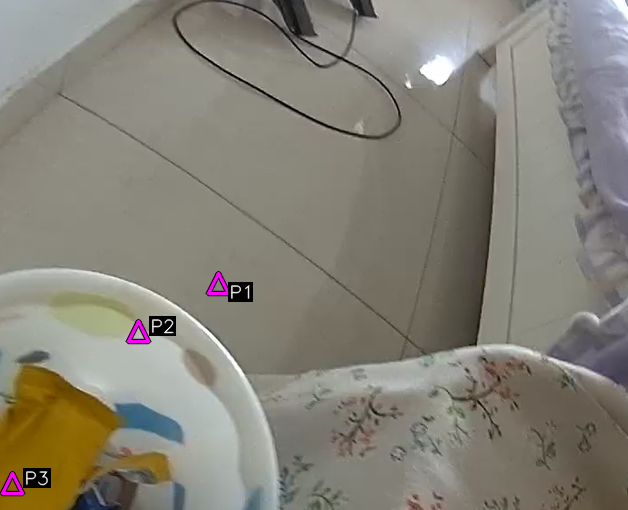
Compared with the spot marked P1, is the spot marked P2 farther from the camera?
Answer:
no
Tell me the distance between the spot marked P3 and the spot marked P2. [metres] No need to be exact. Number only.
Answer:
0.10
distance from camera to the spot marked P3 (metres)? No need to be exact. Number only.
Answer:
0.22
